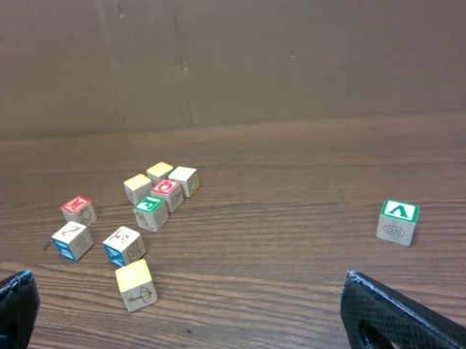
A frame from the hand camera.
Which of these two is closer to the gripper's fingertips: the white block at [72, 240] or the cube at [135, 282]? The cube.
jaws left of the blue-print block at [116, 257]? No.
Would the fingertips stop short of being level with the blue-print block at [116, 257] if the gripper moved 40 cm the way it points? No.
